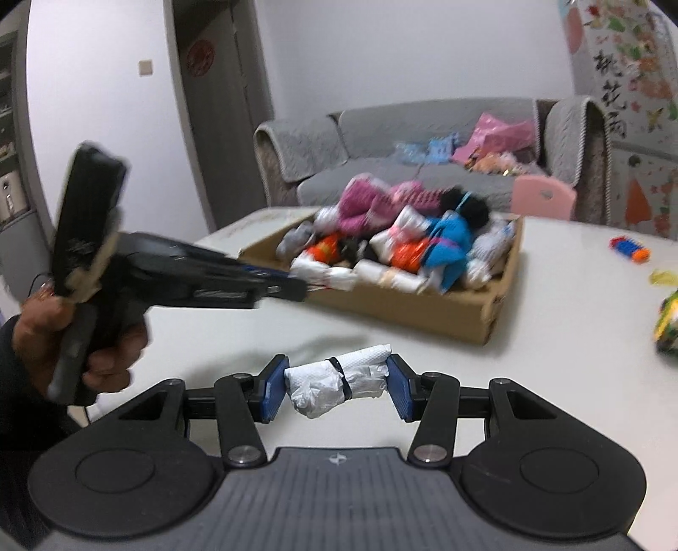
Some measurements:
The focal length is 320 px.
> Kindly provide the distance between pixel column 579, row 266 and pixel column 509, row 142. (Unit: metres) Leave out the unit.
1.11
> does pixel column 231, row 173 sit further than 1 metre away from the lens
Yes.
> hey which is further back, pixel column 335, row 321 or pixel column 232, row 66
pixel column 232, row 66
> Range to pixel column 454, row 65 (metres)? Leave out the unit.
1.36
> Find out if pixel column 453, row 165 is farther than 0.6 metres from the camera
Yes.
